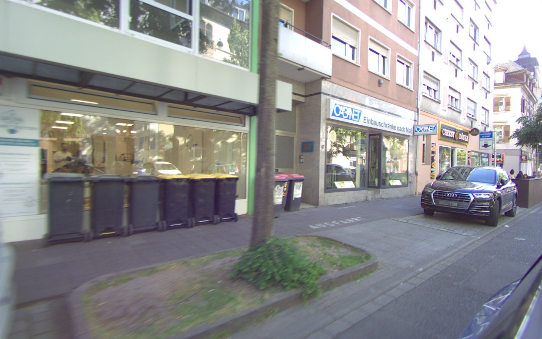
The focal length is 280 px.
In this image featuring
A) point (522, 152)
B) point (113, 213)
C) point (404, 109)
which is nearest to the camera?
point (113, 213)

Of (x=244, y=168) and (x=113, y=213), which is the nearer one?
(x=113, y=213)

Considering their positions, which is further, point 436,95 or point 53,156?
point 436,95

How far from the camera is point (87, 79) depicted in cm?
458

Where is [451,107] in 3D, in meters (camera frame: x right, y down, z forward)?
(11.68, -3.58, 17.81)

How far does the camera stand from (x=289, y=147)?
409 inches

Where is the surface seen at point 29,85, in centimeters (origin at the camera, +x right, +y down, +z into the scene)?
(-394, -128, 464)

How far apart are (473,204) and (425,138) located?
31.8ft

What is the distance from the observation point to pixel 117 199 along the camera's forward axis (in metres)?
4.91

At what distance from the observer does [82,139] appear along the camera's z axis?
1875 cm

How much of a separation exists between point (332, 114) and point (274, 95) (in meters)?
6.43

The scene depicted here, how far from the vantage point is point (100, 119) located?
5.27 m

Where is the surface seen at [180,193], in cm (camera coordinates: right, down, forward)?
(-175, 52, 563)

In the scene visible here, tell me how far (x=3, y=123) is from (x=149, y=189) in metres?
2.38

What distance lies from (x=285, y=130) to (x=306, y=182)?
1.90 metres

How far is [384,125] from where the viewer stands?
11.9 meters

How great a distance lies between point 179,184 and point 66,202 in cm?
183

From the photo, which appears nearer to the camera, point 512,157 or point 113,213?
point 113,213

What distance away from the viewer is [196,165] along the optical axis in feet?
32.2

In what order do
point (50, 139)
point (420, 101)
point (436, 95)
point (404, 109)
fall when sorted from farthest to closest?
1. point (50, 139)
2. point (436, 95)
3. point (420, 101)
4. point (404, 109)

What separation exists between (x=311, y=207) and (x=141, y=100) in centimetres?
581

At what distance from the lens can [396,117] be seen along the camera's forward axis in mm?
12553

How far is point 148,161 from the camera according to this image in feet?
38.1
